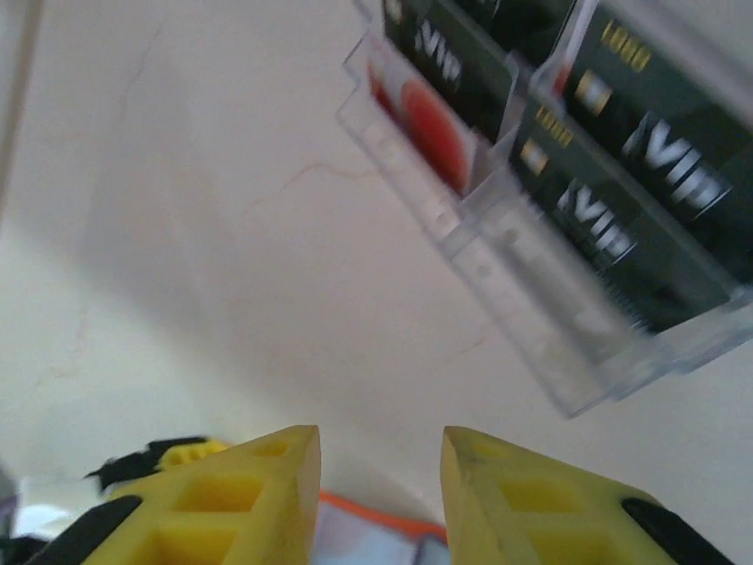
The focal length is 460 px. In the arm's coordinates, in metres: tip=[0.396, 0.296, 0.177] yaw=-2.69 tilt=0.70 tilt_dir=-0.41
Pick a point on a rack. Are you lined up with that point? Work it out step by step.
Rack: at (530, 341)
Where the gripper would land, going straight down: (531, 361)
Error right in the image ≈ -0.001 m
Error up in the image ≈ 0.010 m
Image right, in the arm's axes = (cos(yaw), sin(yaw)) = (cos(-2.69), sin(-2.69)) = (-0.900, -0.436)
Image up, in the arm's axes = (-sin(yaw), cos(yaw)) = (0.436, -0.900)
Move = error right * image right + error up * image up = -0.001 * (-0.900, -0.436) + 0.010 * (0.436, -0.900) = (0.005, -0.009) m
Target = tip + move = (0.396, 0.296) + (0.005, -0.009) = (0.401, 0.287) m
Length of the move = sqrt(0.005^2 + (-0.009)^2) = 0.010 m
Lined up (within 0.02 m)? 0.010 < 0.02, so yes
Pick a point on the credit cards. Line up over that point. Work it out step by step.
Credit cards: at (588, 177)
Where the gripper would land, going straight down: (531, 361)
Error right in the image ≈ 0.034 m
Error up in the image ≈ 0.070 m
Image right, in the arm's axes = (cos(yaw), sin(yaw)) = (cos(-2.69), sin(-2.69)) = (-0.900, -0.436)
Image up, in the arm's axes = (-sin(yaw), cos(yaw)) = (0.436, -0.900)
Move = error right * image right + error up * image up = 0.034 * (-0.900, -0.436) + 0.070 * (0.436, -0.900) = (0.000, -0.078) m
Target = tip + move = (0.396, 0.296) + (0.000, -0.078) = (0.396, 0.218) m
Length of the move = sqrt(0.000^2 + (-0.078)^2) = 0.078 m
Lined up before moving (within 0.02 m)? 0.078 >= 0.02, so no
